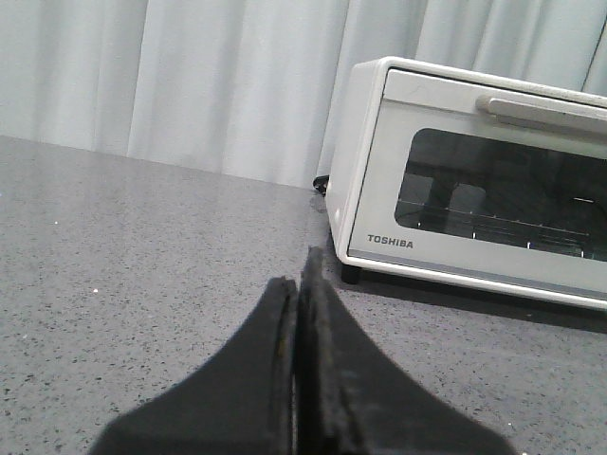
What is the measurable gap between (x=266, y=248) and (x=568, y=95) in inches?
12.09

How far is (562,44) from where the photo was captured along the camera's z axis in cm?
70.8

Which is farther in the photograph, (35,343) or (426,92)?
(426,92)

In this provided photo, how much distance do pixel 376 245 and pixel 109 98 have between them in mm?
543

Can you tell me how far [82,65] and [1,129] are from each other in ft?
0.57

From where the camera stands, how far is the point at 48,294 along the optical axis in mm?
331

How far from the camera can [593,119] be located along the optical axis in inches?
14.64

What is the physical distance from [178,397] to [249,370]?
1.3cm

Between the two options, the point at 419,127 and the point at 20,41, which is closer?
the point at 419,127

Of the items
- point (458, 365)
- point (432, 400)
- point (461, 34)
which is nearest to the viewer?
point (432, 400)

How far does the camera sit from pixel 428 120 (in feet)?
1.25

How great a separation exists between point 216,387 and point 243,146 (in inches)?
28.65

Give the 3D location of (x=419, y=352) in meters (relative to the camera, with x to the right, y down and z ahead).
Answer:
(0.085, 0.107, 0.344)

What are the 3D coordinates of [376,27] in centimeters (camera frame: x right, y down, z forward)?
(11.0, -27.5, 71.6)

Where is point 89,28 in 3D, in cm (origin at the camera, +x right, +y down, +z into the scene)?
(-32.7, -27.0, 71.4)

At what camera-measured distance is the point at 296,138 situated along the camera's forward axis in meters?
0.78

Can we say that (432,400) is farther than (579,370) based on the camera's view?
No

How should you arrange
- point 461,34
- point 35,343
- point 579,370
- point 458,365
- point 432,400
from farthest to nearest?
point 461,34 → point 579,370 → point 458,365 → point 35,343 → point 432,400

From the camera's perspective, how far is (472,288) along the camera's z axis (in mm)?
449

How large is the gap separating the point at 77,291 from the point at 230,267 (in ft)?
0.43

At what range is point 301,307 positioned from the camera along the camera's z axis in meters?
0.12

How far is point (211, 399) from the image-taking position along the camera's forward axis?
64 mm

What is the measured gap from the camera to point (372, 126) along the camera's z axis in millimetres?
382
